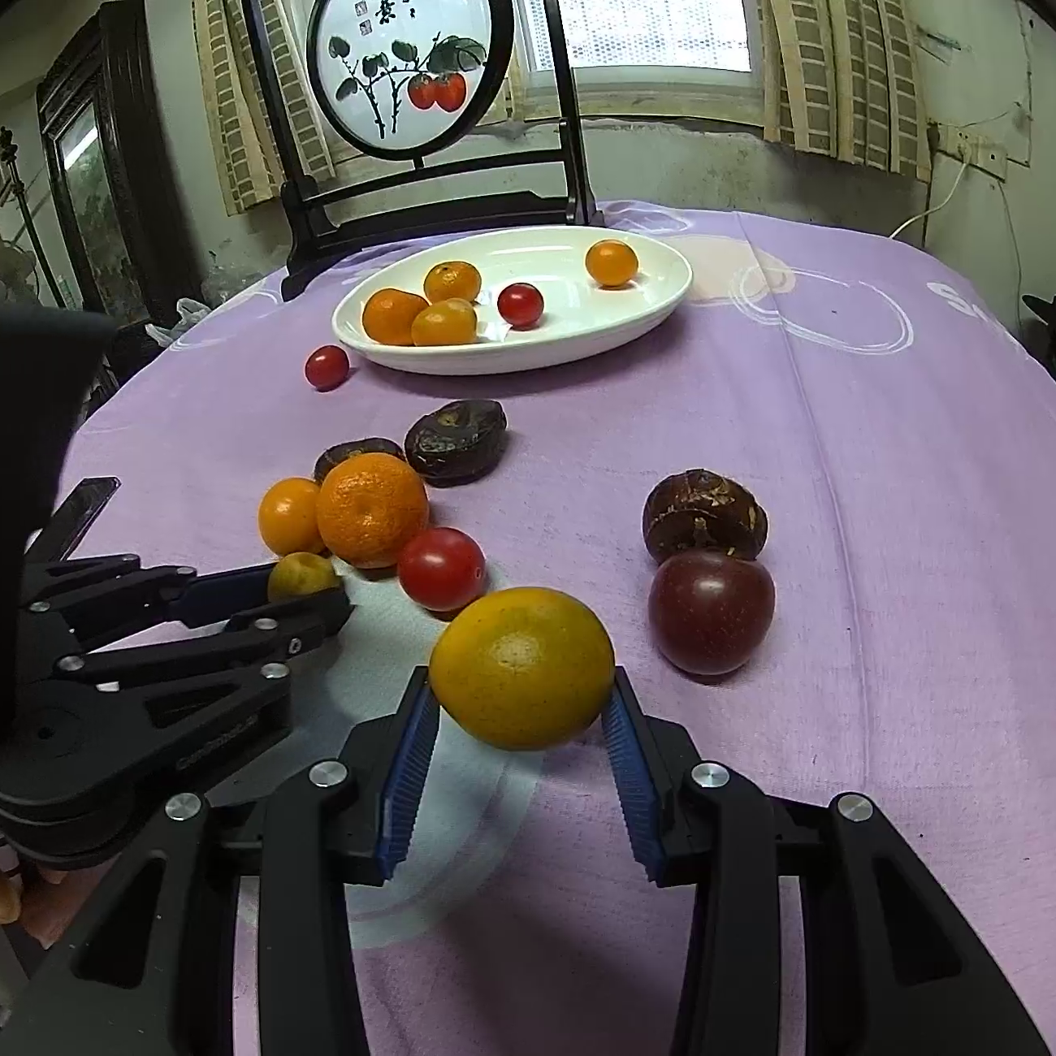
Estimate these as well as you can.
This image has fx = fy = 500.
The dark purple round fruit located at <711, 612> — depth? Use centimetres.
12.9 centimetres
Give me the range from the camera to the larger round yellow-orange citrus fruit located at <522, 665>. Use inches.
3.8 inches
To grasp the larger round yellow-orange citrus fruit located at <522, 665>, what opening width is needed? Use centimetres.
3.7 centimetres
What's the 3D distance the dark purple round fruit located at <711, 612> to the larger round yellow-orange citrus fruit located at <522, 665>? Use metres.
0.062 metres
